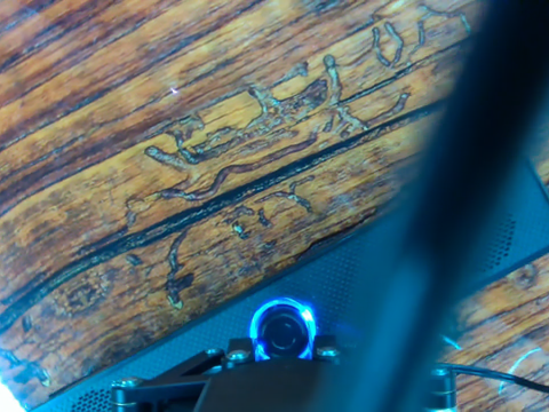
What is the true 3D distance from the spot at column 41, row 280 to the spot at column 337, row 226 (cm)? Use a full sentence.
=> A straight line from the spot at column 41, row 280 to the spot at column 337, row 226 would be 20.1 cm long.
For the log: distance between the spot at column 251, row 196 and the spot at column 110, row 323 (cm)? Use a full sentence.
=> As the crow flies, the spot at column 251, row 196 to the spot at column 110, row 323 is 12.8 cm.
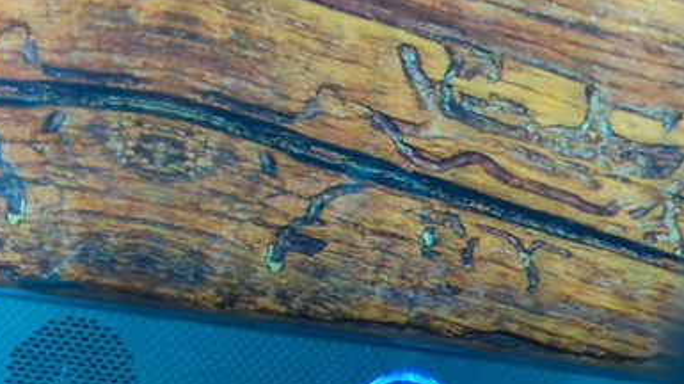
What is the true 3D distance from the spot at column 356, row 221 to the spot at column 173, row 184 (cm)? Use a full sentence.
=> A straight line from the spot at column 356, row 221 to the spot at column 173, row 184 would be 7.6 cm long.
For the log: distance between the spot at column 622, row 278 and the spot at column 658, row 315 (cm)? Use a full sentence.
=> As the crow flies, the spot at column 622, row 278 to the spot at column 658, row 315 is 2.2 cm.
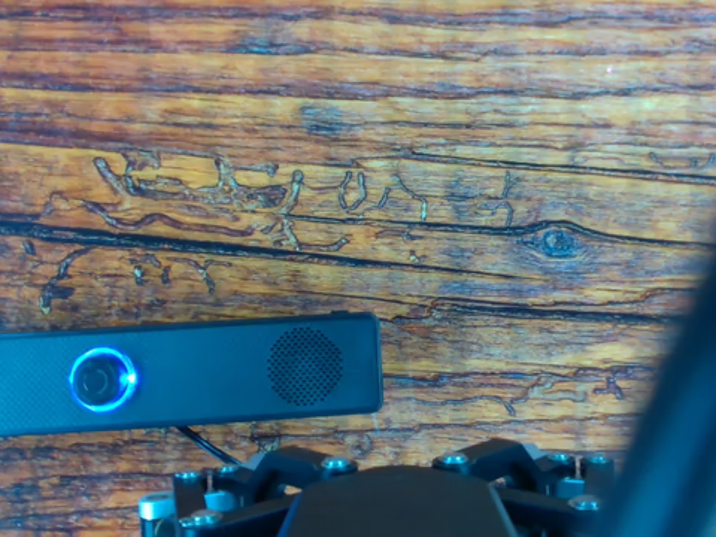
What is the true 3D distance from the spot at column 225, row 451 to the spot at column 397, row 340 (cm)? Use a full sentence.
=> A straight line from the spot at column 225, row 451 to the spot at column 397, row 340 would be 13.4 cm long.
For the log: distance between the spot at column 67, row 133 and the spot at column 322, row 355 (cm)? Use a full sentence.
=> As the crow flies, the spot at column 67, row 133 to the spot at column 322, row 355 is 22.7 cm.
